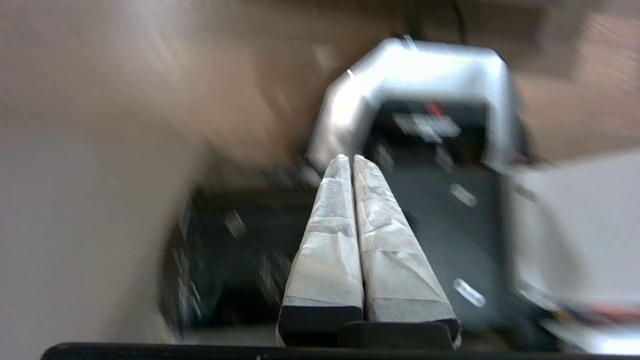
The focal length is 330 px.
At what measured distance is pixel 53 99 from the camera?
2.545 ft

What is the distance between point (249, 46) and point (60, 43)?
43.6 centimetres

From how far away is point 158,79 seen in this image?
0.824m

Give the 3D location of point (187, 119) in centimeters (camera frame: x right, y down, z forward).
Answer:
(-34.5, -16.9, 84.1)

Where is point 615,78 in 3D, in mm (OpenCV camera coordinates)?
(928, -338, 1021)

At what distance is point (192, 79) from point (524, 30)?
0.914 meters

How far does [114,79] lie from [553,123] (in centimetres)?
126.6

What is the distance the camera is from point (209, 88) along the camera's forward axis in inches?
33.36

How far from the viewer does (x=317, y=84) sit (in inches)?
34.62

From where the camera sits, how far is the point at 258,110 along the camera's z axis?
87.7 cm

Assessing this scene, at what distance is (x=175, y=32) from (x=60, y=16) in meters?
0.246

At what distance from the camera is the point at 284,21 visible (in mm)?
808

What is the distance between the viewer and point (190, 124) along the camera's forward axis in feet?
2.765

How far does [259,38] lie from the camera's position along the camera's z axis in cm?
81.4

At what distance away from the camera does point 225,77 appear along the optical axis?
0.845m

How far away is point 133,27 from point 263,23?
0.305m

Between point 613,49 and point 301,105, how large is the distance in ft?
3.131

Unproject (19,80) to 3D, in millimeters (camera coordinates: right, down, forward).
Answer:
(-716, -249, 773)
